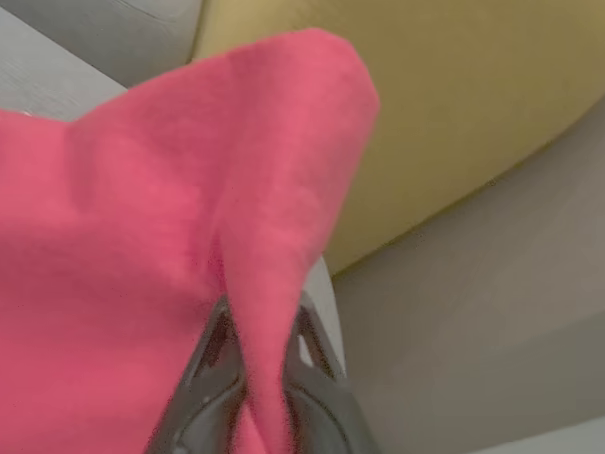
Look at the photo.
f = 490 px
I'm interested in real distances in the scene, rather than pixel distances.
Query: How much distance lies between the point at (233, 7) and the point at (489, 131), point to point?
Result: 31.7 cm
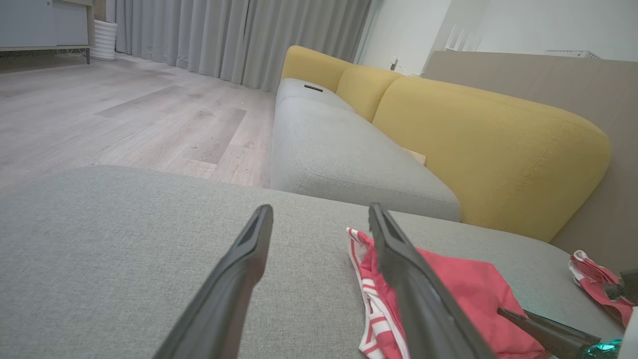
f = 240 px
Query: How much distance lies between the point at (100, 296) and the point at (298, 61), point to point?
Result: 282.9 cm
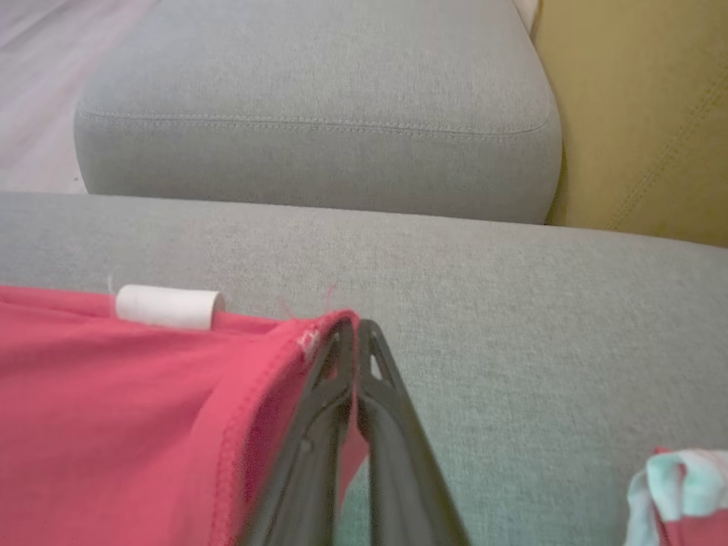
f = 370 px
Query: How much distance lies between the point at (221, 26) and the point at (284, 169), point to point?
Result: 19.9 cm
